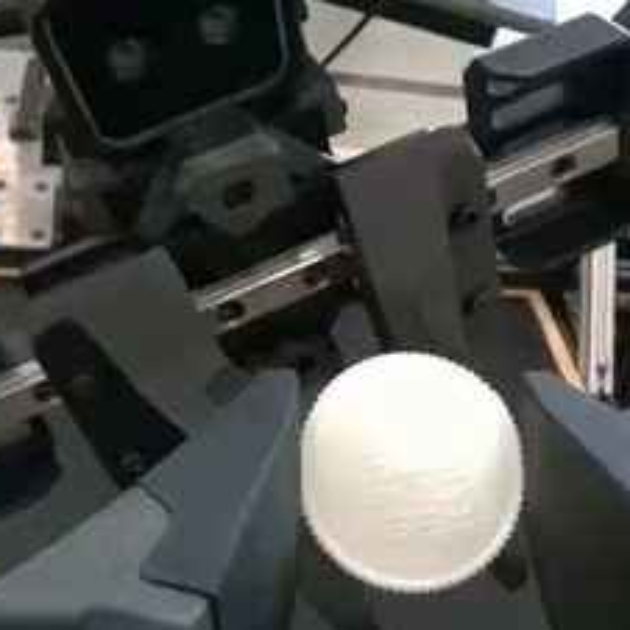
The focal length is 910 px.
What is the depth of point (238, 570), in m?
0.069
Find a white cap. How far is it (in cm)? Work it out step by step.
Position in the image: (408, 469)
Opposite edges: (412, 352), (412, 592)
Apparent size = 592 - 352 = 240 px
True size ≈ 2.5 cm
Distance from the camera = focal length × true size / apparent size = 910 × 2.5 / 240 = 9.5 cm
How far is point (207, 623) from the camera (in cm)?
6.0
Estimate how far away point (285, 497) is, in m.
0.087
